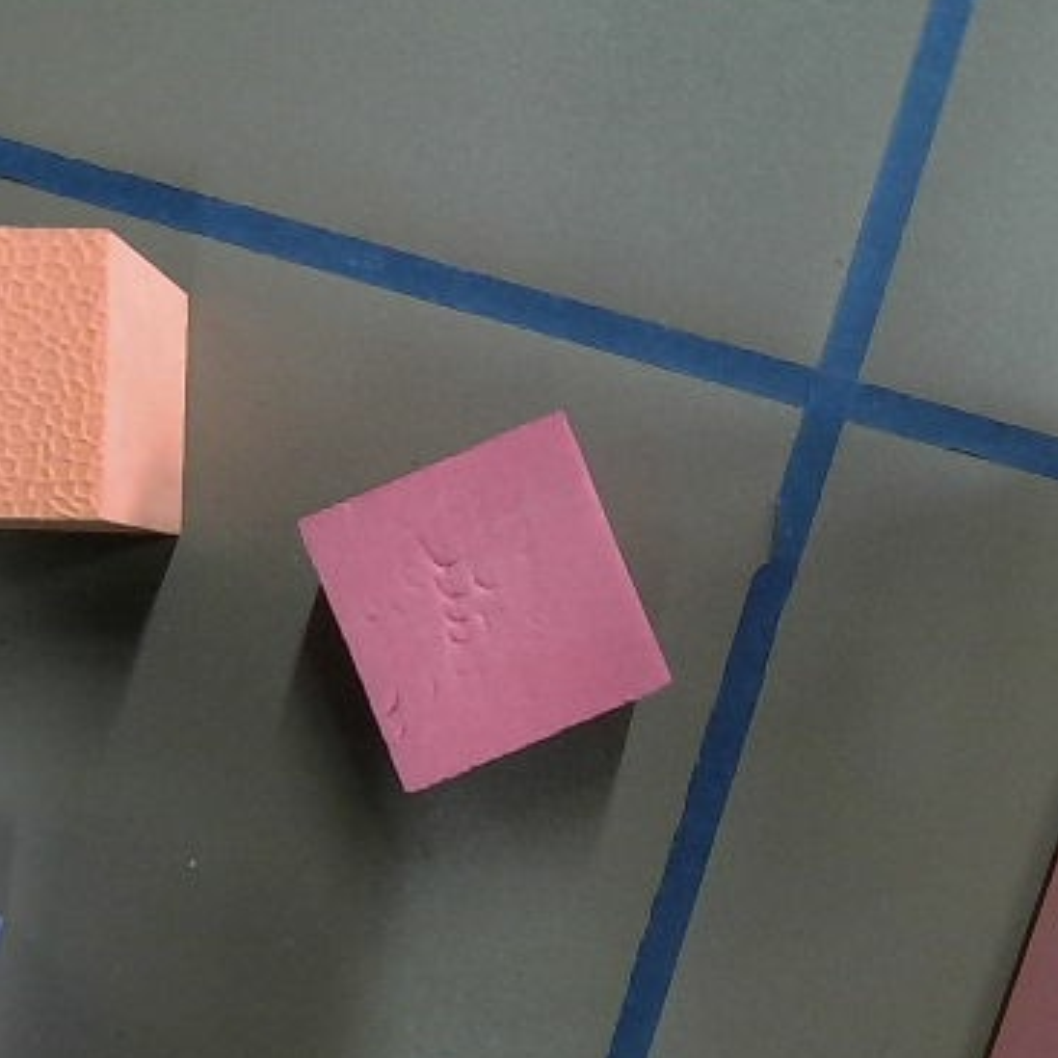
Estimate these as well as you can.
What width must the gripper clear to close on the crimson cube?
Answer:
5.9 cm
